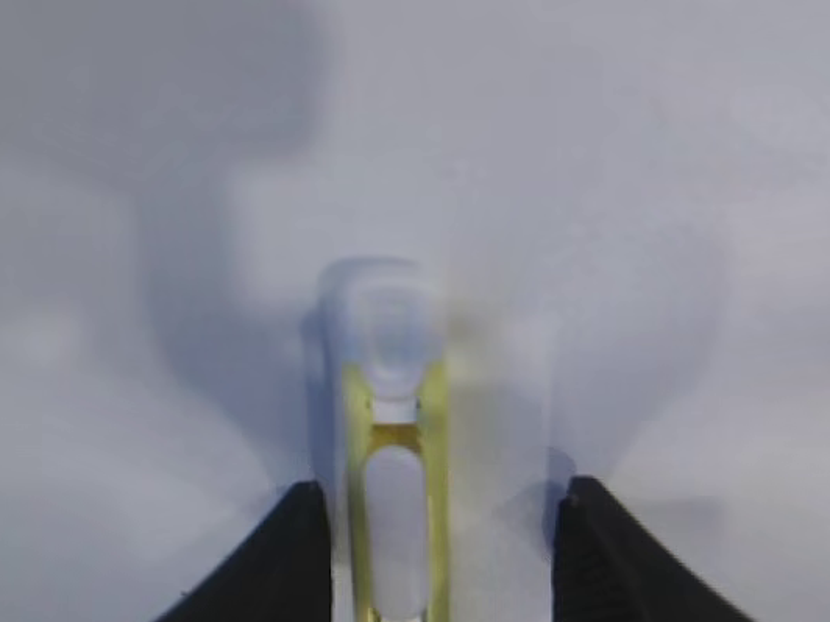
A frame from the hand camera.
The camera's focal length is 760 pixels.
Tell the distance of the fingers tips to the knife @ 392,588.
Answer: 1.5 centimeters.
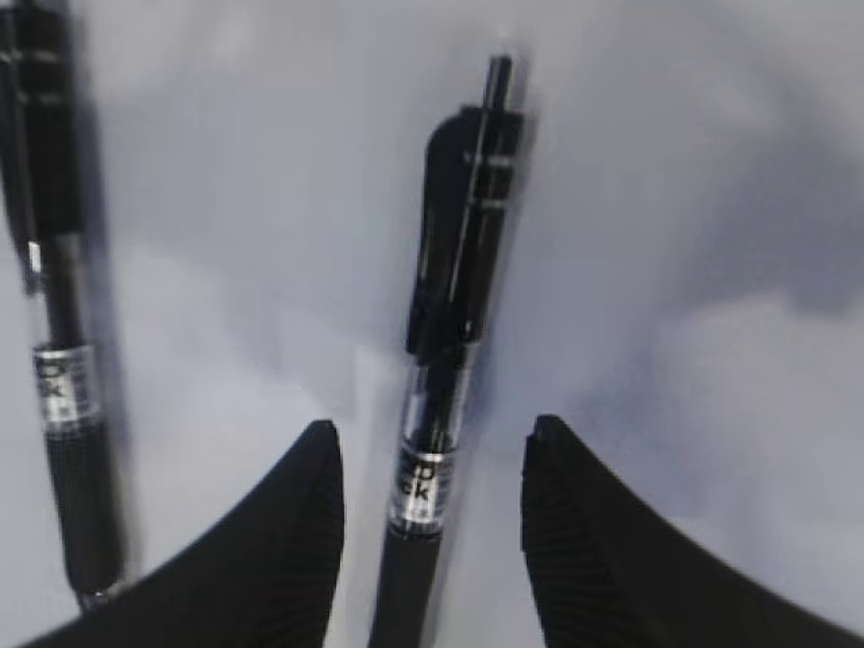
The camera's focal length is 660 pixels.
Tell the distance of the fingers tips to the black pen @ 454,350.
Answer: 1.7 centimeters.
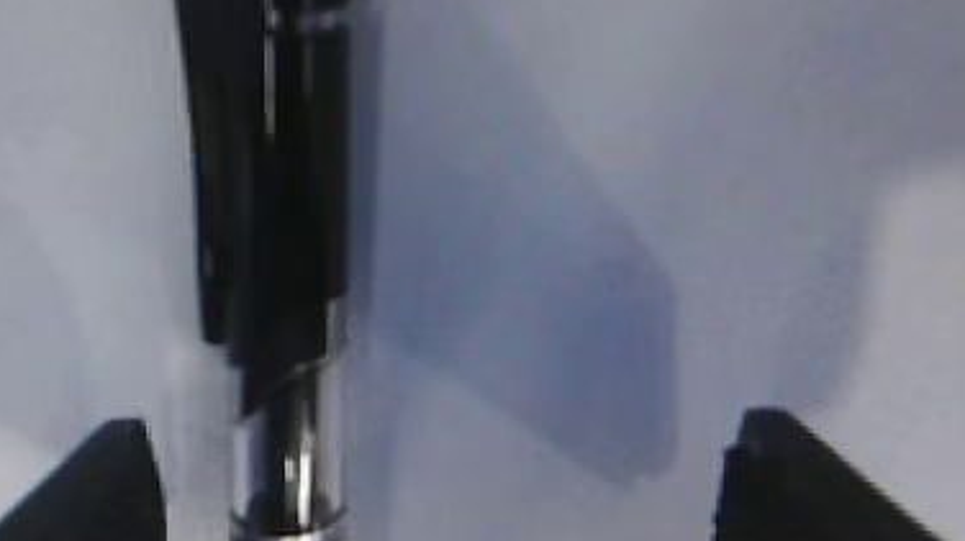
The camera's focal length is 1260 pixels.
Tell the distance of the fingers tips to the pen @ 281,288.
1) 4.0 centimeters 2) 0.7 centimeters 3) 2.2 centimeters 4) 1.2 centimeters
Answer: 3) 2.2 centimeters
